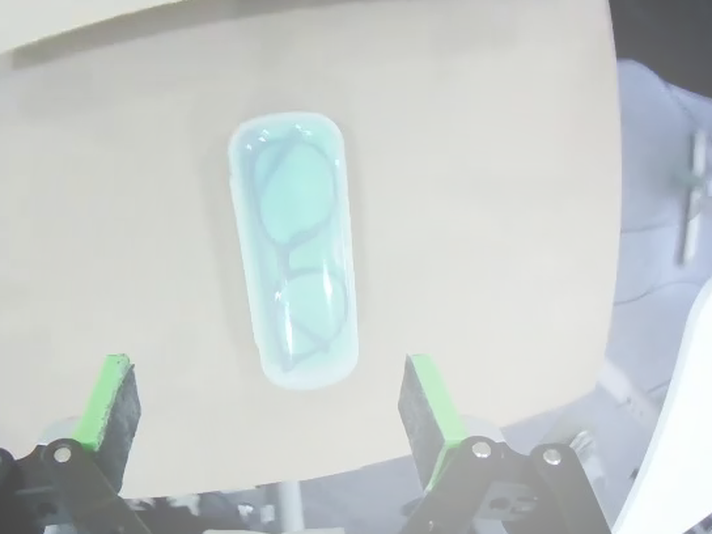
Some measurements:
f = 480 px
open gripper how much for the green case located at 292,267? 62 mm
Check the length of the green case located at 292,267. 164 mm
